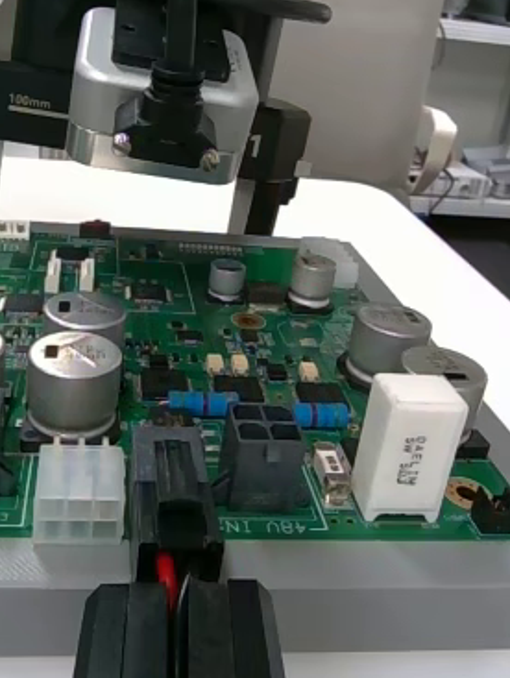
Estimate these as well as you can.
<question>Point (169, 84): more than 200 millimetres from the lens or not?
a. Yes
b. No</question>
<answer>b</answer>
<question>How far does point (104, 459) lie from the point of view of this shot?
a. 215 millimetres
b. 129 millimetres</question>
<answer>b</answer>
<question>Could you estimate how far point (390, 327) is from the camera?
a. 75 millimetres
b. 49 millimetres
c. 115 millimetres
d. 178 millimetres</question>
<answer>d</answer>
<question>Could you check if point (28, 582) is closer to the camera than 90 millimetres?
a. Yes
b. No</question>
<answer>b</answer>
